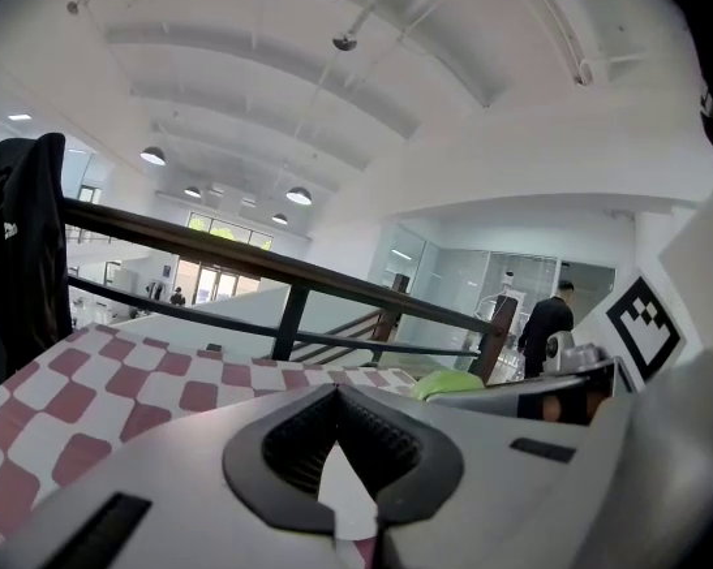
> What's nearer the camera in this picture, pixel column 256, row 151 or the green leaf at column 449, row 384?
The green leaf at column 449, row 384
> What's nearer the camera in this picture, pixel column 398, row 175 or pixel column 465, row 270?
Pixel column 398, row 175
> What's nearer the camera in this picture, pixel column 480, row 141 or pixel column 321, row 141?
Pixel column 480, row 141
> What's nearer the camera in this picture, pixel column 479, row 156 or pixel column 171, row 367?
Pixel column 171, row 367
